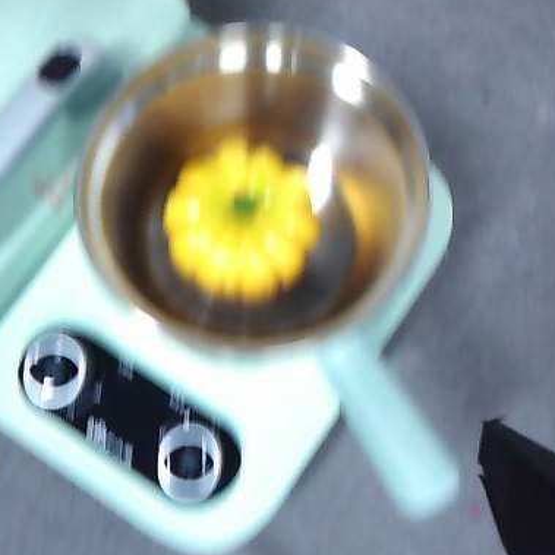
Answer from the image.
Q: Which half of the picture would contain the steamer, right or left, after a flip that keeps the left and right edges where they are?
A: left
Q: To tow the steamer further from the centre of the photo, which side of it should the rope be tied to, left or right?
A: left
